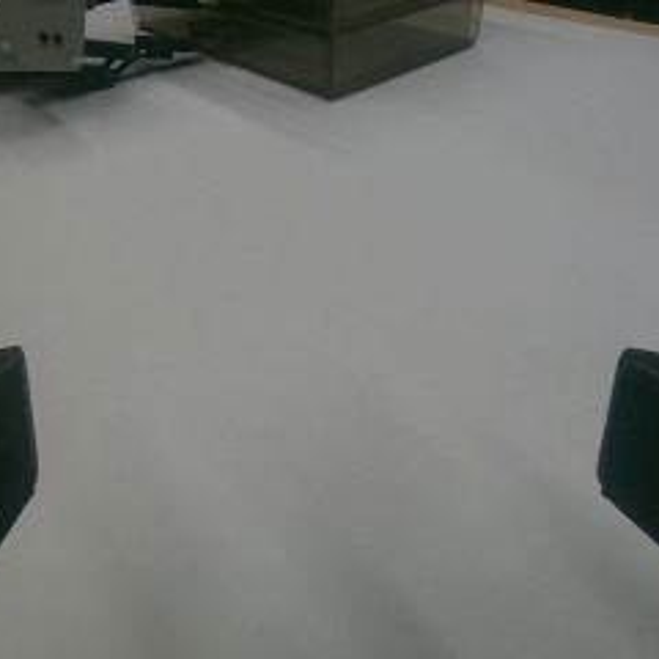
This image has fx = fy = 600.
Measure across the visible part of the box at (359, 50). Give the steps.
Real span ~ 16.9 cm
Endpoints: (204, 50), (459, 50)
Span in pixels = 459 - 204 = 255 px
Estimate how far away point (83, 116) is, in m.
0.35
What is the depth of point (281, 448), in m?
0.16
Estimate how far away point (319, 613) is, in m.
0.12
